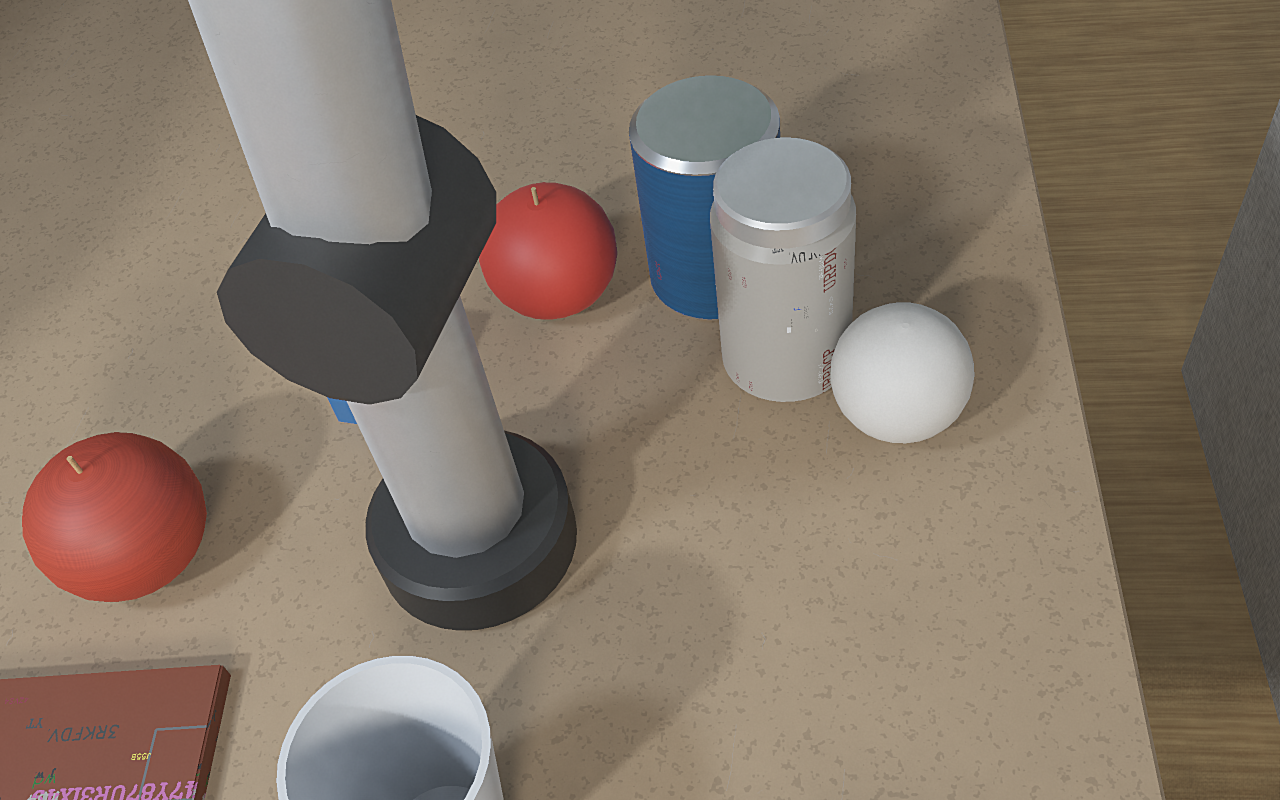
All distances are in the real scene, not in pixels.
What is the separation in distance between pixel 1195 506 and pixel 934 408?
985 millimetres

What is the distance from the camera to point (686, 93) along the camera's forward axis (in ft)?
1.989

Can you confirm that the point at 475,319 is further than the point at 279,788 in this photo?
Yes

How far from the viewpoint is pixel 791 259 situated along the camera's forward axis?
0.534 metres

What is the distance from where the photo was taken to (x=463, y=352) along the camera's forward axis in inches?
18.13

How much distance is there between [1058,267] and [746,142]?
1.183 metres

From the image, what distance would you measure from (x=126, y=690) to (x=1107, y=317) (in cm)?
135.1

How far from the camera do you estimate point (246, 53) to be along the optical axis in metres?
0.333

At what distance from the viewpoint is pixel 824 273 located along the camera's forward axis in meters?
0.545

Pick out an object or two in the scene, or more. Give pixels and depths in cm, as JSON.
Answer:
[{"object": "can", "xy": [684, 174], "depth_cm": 57.5}]

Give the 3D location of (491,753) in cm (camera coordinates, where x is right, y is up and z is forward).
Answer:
(-5.2, -12.3, 42.3)

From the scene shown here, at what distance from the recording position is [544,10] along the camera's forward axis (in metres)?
0.860

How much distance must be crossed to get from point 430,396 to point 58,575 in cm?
21.6

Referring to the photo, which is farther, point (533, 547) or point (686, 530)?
point (686, 530)

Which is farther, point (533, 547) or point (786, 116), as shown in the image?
point (786, 116)

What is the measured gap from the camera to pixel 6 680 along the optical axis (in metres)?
0.553

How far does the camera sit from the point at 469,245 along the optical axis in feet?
1.411

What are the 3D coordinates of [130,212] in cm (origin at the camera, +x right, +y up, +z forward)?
(-32.2, 11.9, 77.0)
